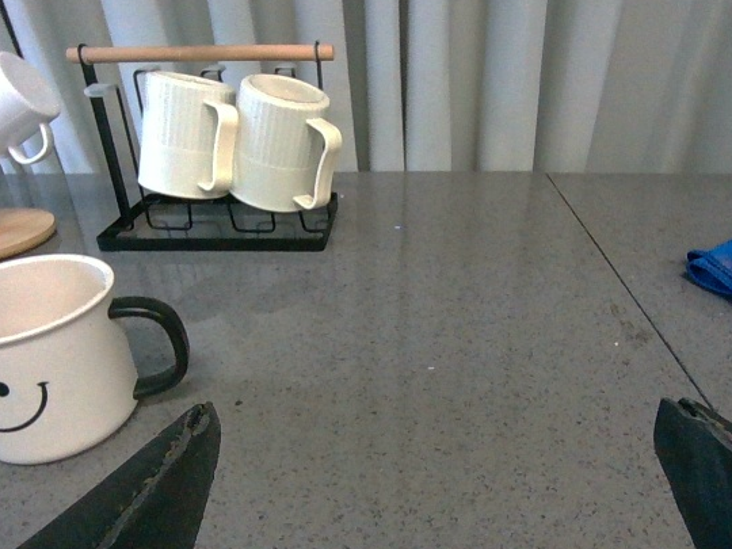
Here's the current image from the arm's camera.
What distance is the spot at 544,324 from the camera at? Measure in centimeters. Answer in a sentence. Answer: Along the camera's viewing axis, the spot at 544,324 is 40.2cm out.
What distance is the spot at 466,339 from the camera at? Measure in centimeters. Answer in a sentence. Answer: Along the camera's viewing axis, the spot at 466,339 is 38.8cm out.
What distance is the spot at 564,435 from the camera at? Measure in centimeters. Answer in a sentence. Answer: Along the camera's viewing axis, the spot at 564,435 is 30.1cm out.
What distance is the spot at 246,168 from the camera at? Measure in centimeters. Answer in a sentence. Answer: Along the camera's viewing axis, the spot at 246,168 is 46.4cm out.
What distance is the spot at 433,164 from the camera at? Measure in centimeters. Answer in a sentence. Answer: Along the camera's viewing axis, the spot at 433,164 is 73.9cm out.
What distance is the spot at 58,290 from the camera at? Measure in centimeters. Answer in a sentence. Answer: Along the camera's viewing axis, the spot at 58,290 is 32.5cm out.
